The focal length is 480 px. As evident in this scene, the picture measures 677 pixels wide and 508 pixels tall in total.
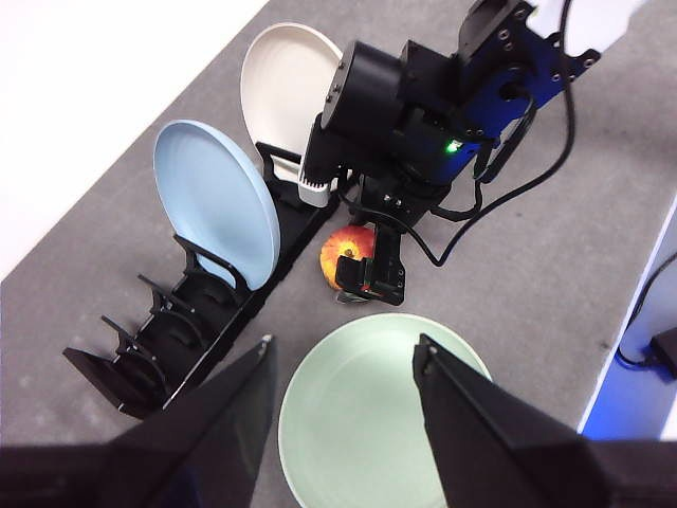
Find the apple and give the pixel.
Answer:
(344, 253)

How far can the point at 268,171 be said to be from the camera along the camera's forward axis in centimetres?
64.6

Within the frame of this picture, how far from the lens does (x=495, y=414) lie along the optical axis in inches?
3.46

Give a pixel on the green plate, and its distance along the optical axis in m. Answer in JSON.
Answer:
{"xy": [376, 414], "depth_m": 0.459}

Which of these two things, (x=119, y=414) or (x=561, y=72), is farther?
(x=119, y=414)

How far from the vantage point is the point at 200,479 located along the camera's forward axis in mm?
81

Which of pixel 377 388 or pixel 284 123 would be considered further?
pixel 284 123

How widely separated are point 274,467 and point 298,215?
0.30 meters

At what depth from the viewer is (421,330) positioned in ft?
1.60

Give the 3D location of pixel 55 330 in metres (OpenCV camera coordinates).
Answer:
(-0.392, 0.102, 0.651)

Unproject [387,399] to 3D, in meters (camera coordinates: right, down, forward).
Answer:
(0.040, 0.139, 0.463)

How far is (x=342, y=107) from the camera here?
31.5 cm

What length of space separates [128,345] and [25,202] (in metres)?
0.36

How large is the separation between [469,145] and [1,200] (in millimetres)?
715

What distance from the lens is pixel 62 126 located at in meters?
0.76

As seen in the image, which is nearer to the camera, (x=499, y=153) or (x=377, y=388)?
(x=499, y=153)

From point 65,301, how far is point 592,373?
26.11 inches

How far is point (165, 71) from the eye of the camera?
0.87m

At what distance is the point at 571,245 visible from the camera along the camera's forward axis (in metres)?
0.49
